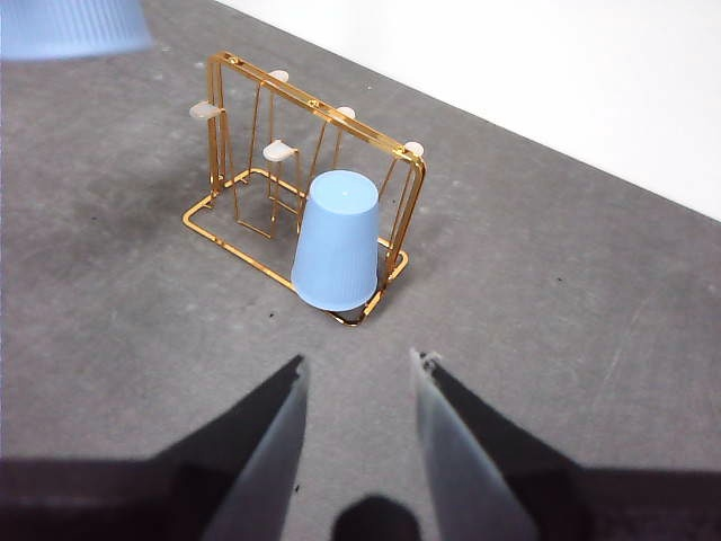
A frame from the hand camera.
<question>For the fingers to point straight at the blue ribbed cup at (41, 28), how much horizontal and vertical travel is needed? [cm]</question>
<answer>20.2 cm to the left and 9.8 cm up, then it's aligned.</answer>
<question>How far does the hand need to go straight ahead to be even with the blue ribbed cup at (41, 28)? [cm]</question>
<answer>About 23.1 cm along the axis.</answer>
